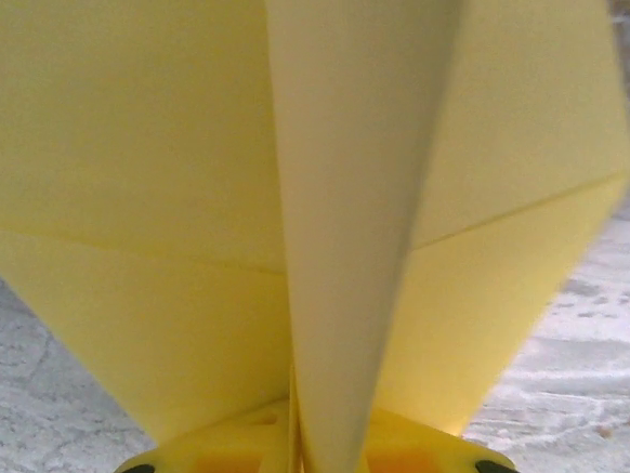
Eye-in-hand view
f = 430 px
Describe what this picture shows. A folded yellow paper plane is seen up close at the yellow fingers of a gripper, with a grey and white streaked surface behind it.
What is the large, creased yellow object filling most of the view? It looks like a folded paper plane.
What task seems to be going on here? The gripper seems to be grasping or handling a paper plane.
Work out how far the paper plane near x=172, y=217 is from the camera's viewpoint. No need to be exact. 0.08 metres
